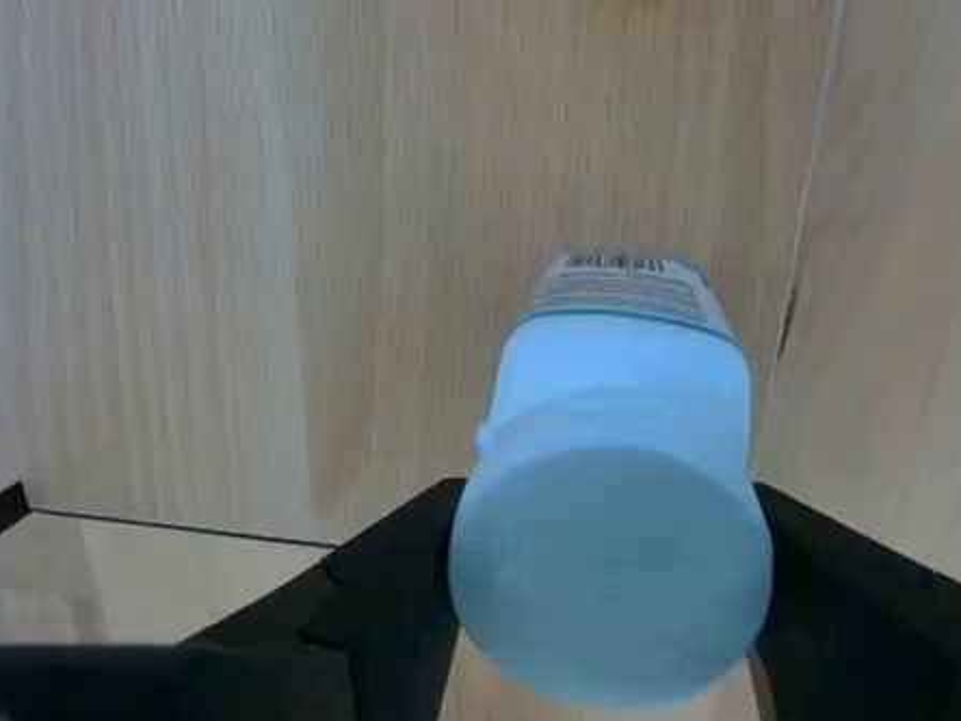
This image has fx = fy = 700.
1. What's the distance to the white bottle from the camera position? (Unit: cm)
Approx. 8 cm.
